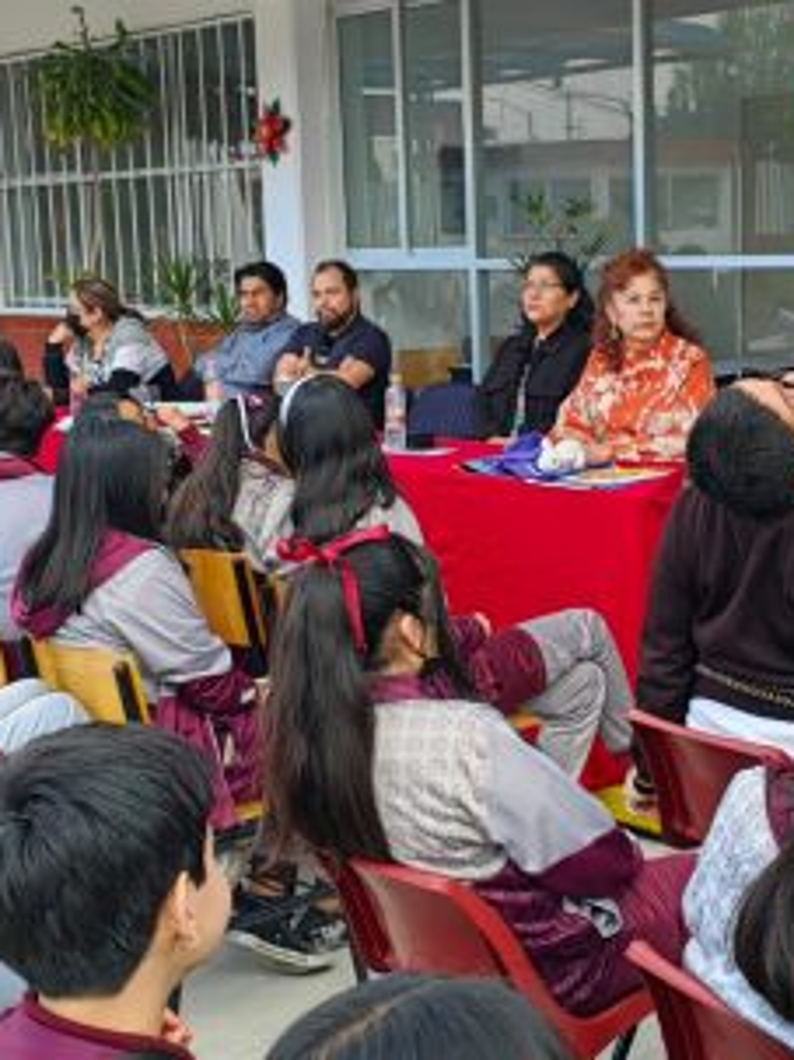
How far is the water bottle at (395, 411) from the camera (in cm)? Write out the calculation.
Opposite edges: (395, 374), (395, 448)
True span ≈ 22.9 cm
Apparent span = 448 − 374 = 74 px
Focal length ≈ 1670 px
Distance from the camera = focal length × true span / apparent span = 1670 × 22.9 / 74 = 516.8 cm
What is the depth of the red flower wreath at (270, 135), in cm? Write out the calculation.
Opposite edges: (279, 100), (264, 161)
True span ≈ 29.5 cm
Apparent span = √((279 − 264)² + (161 − 100)²) = 63 px
Distance from the camera = focal length × true span / apparent span = 1670 × 29.5 / 63 = 782.0 cm
